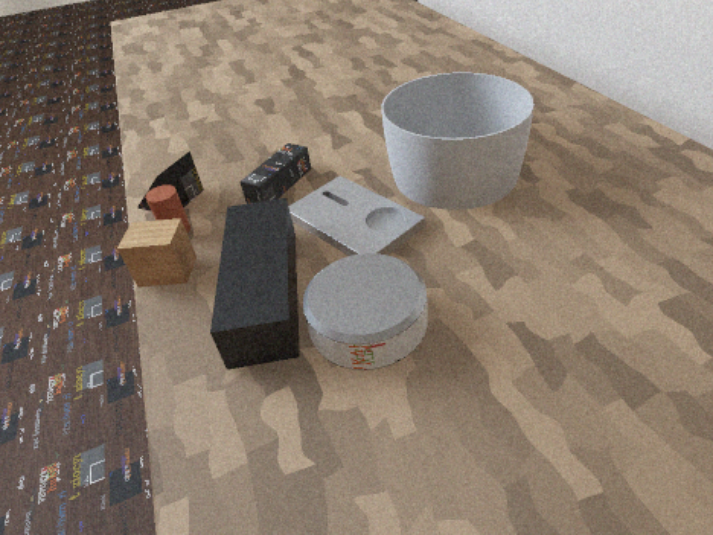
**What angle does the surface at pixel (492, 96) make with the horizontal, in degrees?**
87 deg

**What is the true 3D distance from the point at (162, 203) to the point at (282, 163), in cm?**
11.8 centimetres

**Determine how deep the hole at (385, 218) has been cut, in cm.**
0.6 centimetres

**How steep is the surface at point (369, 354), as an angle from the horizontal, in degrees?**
90 deg

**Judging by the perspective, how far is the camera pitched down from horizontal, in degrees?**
42 deg

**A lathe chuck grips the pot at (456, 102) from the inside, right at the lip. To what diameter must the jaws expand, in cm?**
13.3 centimetres

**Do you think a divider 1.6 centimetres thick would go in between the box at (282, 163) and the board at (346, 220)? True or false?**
true

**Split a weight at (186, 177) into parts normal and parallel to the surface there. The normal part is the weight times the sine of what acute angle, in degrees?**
0 deg

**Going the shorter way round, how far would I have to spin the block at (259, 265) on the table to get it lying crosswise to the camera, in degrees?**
83 deg

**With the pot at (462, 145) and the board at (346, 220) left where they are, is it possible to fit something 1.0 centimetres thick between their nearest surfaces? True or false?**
true

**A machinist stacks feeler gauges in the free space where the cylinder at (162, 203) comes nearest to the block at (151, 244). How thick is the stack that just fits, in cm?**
2.8 centimetres

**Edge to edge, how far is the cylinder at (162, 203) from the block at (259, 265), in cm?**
5.5 centimetres

